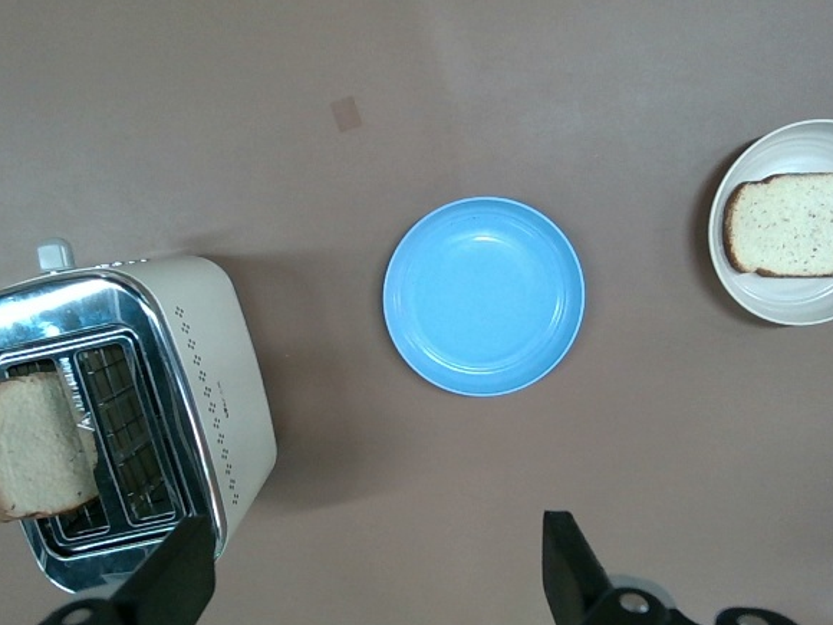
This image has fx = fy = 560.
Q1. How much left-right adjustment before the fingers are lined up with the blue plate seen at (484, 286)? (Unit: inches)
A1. From here, 3.1 in to the right.

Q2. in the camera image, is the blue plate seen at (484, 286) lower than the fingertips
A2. No.

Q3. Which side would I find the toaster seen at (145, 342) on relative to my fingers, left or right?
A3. Left.

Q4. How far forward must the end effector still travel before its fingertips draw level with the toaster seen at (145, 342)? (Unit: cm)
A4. Approx. 23.5 cm.

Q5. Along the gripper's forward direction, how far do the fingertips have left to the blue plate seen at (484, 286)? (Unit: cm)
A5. Approximately 40.5 cm.

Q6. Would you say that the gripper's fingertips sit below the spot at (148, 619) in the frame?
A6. No.

